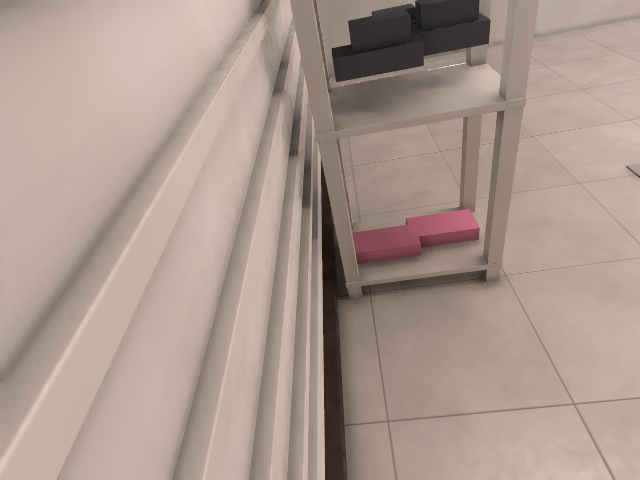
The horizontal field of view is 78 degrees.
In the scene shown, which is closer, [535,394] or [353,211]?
[535,394]

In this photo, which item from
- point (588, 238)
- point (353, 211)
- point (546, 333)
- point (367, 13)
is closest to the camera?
point (546, 333)

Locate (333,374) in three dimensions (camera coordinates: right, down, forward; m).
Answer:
(0.029, 0.288, 0.848)

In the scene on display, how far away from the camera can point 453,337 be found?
93.4 centimetres

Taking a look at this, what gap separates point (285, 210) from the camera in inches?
26.39

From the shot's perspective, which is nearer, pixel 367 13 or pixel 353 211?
pixel 353 211

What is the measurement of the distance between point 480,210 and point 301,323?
86.6 cm

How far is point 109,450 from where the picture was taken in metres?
0.18

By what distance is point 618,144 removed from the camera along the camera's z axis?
55.93 inches

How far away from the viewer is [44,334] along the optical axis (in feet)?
0.49

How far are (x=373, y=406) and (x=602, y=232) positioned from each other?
816mm

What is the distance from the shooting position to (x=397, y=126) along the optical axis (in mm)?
769

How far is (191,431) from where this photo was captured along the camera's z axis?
9.91 inches

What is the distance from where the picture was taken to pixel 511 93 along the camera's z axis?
28.83 inches

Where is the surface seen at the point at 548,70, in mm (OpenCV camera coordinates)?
(1180, -875, 2047)

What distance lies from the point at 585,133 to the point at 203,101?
1.65 m

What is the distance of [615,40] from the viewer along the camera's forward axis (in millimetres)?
2200

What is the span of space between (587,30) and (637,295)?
87.41 inches

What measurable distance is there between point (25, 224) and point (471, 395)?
856 millimetres

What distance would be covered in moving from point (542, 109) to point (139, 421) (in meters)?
1.97

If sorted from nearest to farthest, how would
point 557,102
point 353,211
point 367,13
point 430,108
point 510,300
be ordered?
1. point 430,108
2. point 510,300
3. point 353,211
4. point 557,102
5. point 367,13

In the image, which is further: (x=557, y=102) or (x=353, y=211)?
(x=557, y=102)

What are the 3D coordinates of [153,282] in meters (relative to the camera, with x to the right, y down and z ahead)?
(-0.101, 0.026, 0.241)
